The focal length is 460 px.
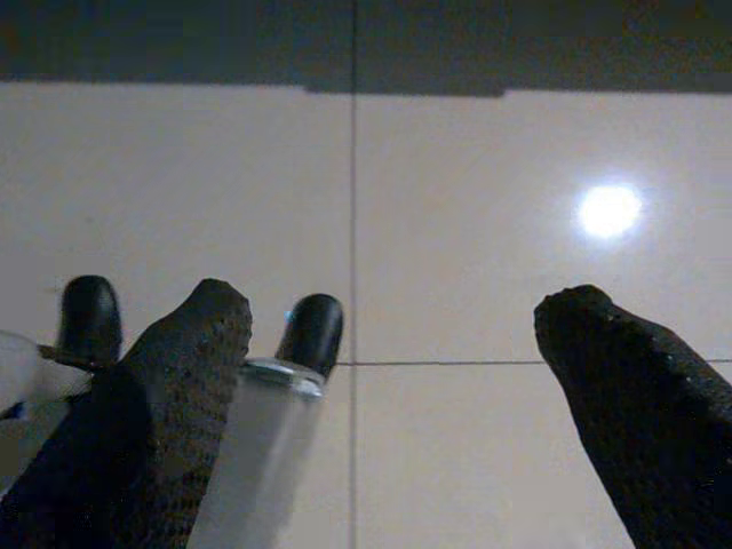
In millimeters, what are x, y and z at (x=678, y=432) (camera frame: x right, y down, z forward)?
(43, 23, 62)

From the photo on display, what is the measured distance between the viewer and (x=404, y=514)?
2.002 ft

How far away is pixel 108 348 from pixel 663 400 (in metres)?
0.649

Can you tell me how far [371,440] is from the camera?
61.3cm

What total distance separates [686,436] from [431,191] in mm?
584

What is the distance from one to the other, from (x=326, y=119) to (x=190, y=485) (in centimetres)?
60.7

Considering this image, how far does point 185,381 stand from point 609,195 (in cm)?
69.1

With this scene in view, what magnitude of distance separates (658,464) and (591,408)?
0.66 inches

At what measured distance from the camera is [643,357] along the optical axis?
6.9cm

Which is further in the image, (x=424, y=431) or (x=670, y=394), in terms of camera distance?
(x=424, y=431)

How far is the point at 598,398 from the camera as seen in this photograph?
0.080 m

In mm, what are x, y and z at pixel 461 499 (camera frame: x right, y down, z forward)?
(133, 316, 613)

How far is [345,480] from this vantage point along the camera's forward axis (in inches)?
23.92

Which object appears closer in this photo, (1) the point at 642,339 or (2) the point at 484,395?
(1) the point at 642,339

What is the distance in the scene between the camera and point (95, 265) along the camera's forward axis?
0.608m

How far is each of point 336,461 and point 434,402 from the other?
153mm

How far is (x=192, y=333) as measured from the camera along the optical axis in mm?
73

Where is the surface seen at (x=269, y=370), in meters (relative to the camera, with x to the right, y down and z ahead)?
(-0.048, 0.053, 0.231)

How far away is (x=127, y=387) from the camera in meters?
0.063

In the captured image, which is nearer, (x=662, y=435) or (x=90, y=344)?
(x=662, y=435)

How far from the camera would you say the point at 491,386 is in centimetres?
61.9
